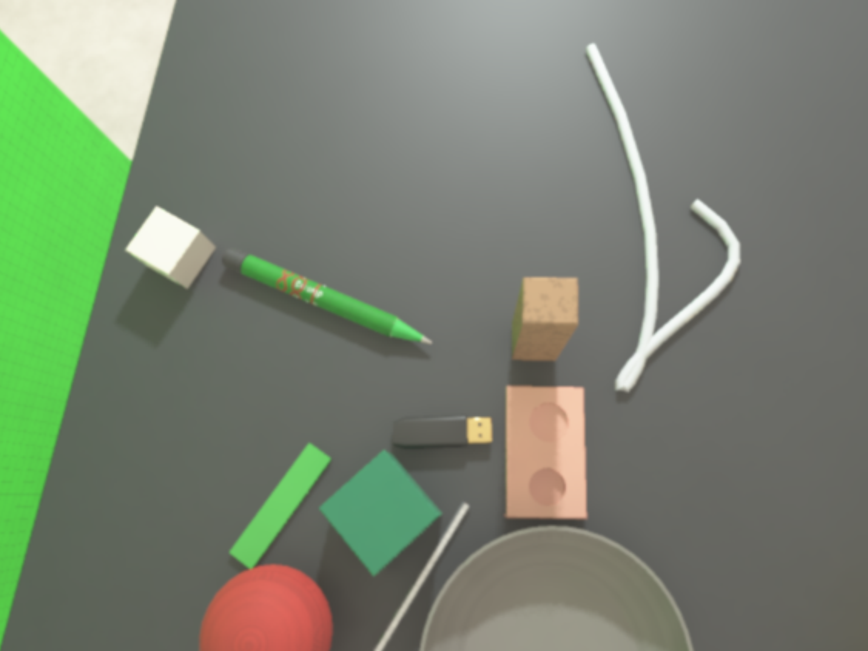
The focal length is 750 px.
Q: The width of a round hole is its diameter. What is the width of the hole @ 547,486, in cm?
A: ~2 cm
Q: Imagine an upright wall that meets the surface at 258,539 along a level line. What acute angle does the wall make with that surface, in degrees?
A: ~89 deg
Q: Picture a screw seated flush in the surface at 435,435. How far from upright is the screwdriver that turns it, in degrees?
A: ~1 deg
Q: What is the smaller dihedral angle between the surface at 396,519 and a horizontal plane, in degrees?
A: ~0 deg
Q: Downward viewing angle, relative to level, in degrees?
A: ~77 deg
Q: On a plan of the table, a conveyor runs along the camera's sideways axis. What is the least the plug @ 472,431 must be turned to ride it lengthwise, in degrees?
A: ~2 deg
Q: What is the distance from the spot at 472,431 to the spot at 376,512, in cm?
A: ~7 cm
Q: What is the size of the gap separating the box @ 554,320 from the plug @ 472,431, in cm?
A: ~3 cm
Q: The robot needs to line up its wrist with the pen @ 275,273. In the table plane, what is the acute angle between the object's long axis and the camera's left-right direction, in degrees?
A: ~24 deg
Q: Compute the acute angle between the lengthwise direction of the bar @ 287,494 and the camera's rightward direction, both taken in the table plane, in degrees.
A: ~55 deg
